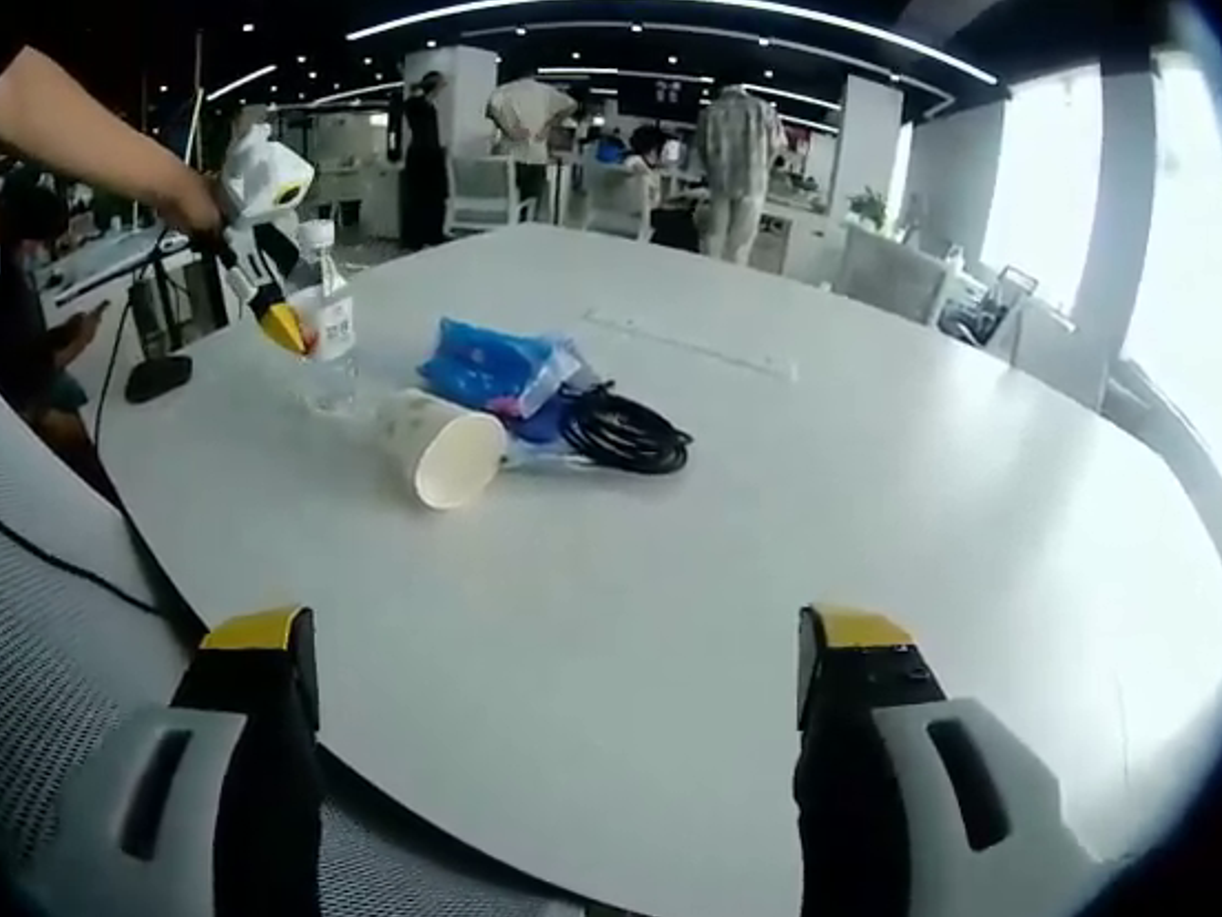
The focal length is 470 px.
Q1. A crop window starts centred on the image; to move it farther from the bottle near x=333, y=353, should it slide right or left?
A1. right

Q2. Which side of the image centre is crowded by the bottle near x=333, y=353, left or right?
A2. left

